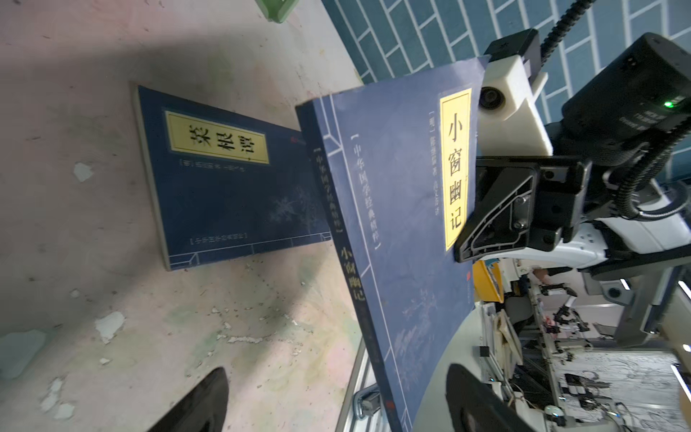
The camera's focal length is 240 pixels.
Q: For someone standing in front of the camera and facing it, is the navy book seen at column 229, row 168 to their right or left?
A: right
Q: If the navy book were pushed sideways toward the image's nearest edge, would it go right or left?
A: left
